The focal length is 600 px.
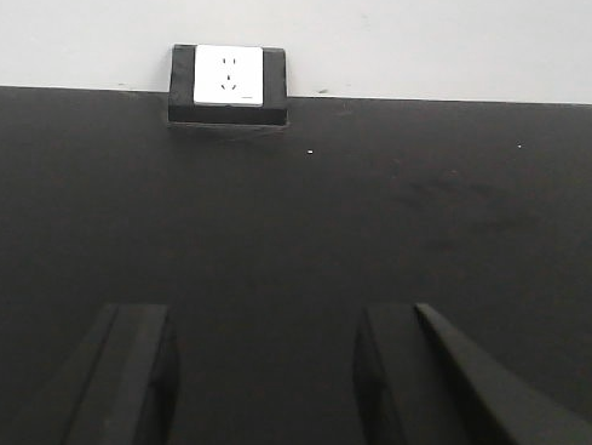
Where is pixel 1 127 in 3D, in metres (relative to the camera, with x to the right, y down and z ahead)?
(-0.347, -0.111, 0.687)

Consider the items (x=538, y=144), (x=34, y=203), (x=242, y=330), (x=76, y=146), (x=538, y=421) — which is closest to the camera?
(x=538, y=421)

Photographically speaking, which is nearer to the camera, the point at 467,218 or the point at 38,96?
the point at 467,218

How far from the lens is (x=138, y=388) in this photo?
3.56 inches

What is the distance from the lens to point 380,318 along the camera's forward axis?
10.8cm

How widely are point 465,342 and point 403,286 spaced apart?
43.1 cm

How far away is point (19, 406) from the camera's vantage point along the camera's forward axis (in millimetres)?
394

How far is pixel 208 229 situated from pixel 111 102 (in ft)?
0.998

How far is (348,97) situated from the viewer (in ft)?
2.723

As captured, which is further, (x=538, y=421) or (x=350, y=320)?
(x=350, y=320)

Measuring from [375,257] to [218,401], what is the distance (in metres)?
0.209

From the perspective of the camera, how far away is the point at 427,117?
79.8 cm

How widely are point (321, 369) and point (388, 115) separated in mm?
440

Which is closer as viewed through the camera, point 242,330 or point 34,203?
point 242,330

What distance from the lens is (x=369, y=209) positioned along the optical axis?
2.018 feet

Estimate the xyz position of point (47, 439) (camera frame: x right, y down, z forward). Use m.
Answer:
(-0.032, 0.028, 0.077)

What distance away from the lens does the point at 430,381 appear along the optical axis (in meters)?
0.094

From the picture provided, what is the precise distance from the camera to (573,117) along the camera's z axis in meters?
0.831

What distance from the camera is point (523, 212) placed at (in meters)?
0.633

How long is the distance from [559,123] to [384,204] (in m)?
0.341

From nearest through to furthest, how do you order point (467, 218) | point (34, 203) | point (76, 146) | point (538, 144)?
point (34, 203), point (467, 218), point (76, 146), point (538, 144)

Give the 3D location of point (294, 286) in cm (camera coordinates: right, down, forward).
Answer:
(-0.1, 5.4, 51.1)

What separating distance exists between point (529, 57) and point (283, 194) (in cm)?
42.8
